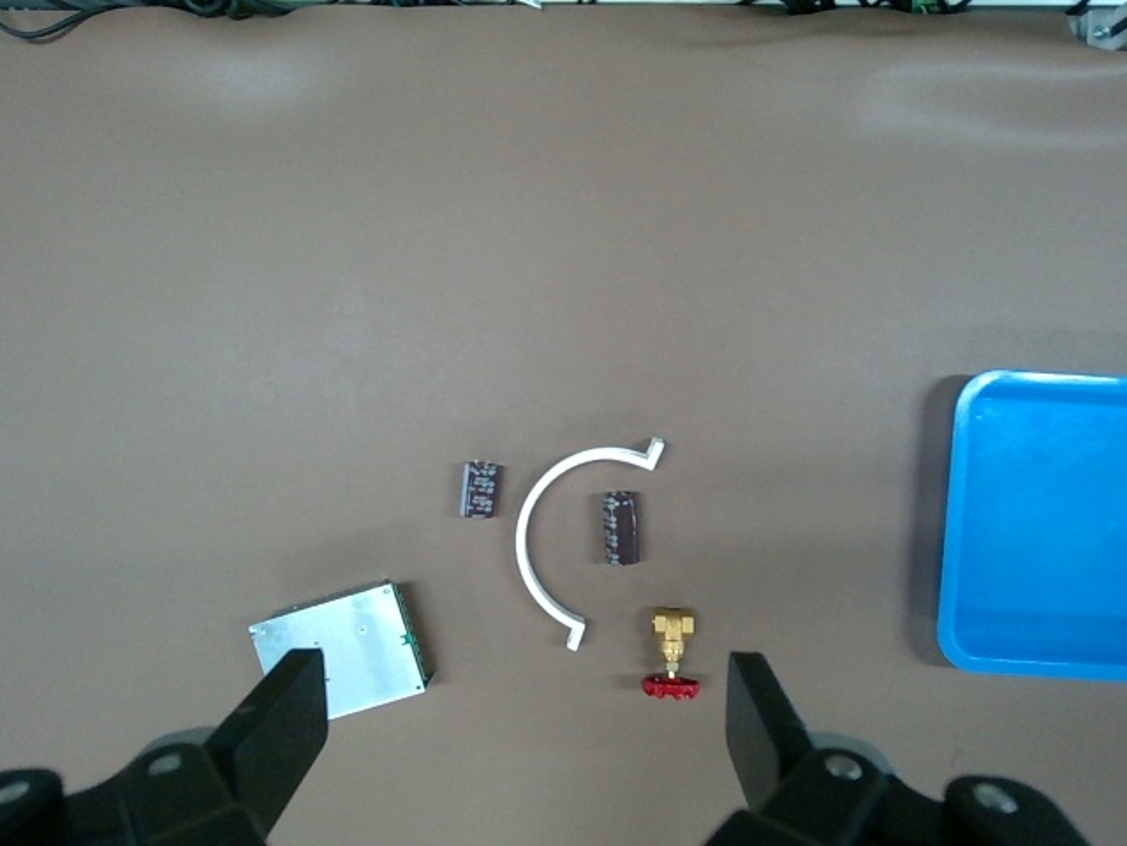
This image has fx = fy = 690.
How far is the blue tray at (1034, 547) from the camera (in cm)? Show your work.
True size ≈ 26.0 cm
Edges: (1032, 374), (1032, 674)
Apparent size = 674 − 374 = 300 px
Depth = focal length × true size ÷ apparent size = 690 × 26.0 ÷ 300 = 59.8 cm
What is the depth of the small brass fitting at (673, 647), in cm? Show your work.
True size ≈ 5.9 cm
Edges: (673, 608), (673, 677)
Apparent size = 677 − 608 = 69 px
Depth = focal length × true size ÷ apparent size = 690 × 5.9 ÷ 69 = 59.0 cm
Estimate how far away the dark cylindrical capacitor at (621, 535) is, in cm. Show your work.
True size ≈ 6.2 cm
Edges: (619, 492), (623, 564)
Apparent size = √((623 − 619)² + (564 − 492)²) = 72 px
Depth = focal length × true size ÷ apparent size = 690 × 6.2 ÷ 72 = 59.4 cm
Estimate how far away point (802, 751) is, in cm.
11.4
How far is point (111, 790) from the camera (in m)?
0.10
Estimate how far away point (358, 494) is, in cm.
61.7
